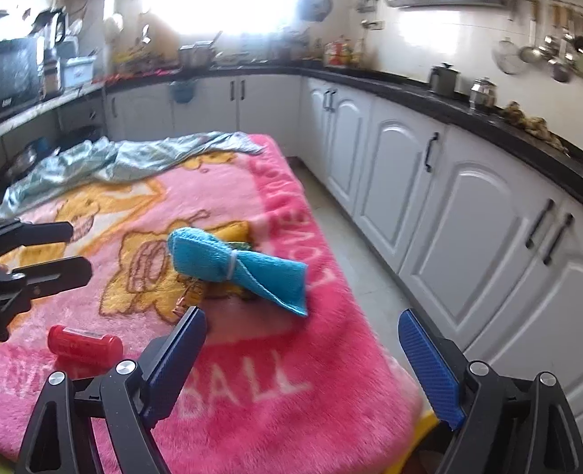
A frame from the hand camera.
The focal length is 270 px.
<question>Find the real distance, not the image one, between the pale green cloth near (127,161) and the blue cloth near (234,263). Answer in a sentence.</question>
<answer>That's roughly 45.5 centimeters.</answer>
<question>Say the depth of the red cylinder near (82,346). Tell me briefly.</question>
<answer>18.9 centimeters.</answer>
<question>Depth to the blue cloth near (234,263), please. Answer in a sentence.</question>
<answer>It's about 26.3 centimeters away.</answer>
<question>Estimate the distance that separates the red cylinder near (82,346) and the spot at (115,347). Tell me briefly.</question>
<answer>approx 3.8 centimeters</answer>
<question>distance from the spot at (406,113) to the spot at (247,305)? Tell me briefly.</question>
<answer>Straight line: 81.5 centimeters.</answer>
<question>I want to know how far the spot at (228,170) is from the spot at (188,88). Tell me briefly.</question>
<answer>Looks like 119.7 centimeters.</answer>
<question>Is the spot at (406,113) nearer the camera than the pale green cloth near (127,161) is?</question>
<answer>nope</answer>
<question>I'd like the distance from the camera to the spot at (298,336). Answer in a sentence.</question>
<answer>It's roughly 25.3 centimeters from the lens.</answer>
